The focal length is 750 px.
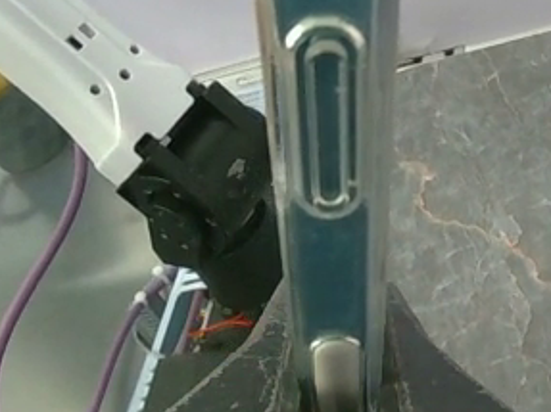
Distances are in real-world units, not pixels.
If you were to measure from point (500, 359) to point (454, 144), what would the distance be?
0.194m

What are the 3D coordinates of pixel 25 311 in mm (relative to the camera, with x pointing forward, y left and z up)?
(627, 199, -85)

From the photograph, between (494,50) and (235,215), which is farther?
(494,50)

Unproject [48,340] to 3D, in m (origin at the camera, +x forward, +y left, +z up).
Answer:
(0.589, 0.170, -0.101)

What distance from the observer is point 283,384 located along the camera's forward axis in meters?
0.095

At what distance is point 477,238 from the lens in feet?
1.555

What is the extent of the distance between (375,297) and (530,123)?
0.477 metres

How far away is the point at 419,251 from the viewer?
488 millimetres

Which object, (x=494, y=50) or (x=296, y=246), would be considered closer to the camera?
(x=296, y=246)

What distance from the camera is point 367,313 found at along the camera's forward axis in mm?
91

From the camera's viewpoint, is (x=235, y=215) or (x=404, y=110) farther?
(x=404, y=110)

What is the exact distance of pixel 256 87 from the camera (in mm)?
733

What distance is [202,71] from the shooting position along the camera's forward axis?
0.799 meters

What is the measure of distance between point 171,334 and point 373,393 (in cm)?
44.7

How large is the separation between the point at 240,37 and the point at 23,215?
271 mm

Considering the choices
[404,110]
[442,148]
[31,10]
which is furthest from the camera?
[404,110]

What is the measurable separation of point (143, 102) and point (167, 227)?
71 mm

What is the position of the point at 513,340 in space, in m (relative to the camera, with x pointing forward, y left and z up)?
(0.409, -0.133, -0.075)

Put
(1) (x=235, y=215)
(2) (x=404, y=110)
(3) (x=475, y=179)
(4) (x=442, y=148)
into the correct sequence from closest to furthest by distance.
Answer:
(1) (x=235, y=215)
(3) (x=475, y=179)
(4) (x=442, y=148)
(2) (x=404, y=110)

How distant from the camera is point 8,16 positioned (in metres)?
0.394

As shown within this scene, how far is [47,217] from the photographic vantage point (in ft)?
2.355

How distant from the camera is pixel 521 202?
479 millimetres
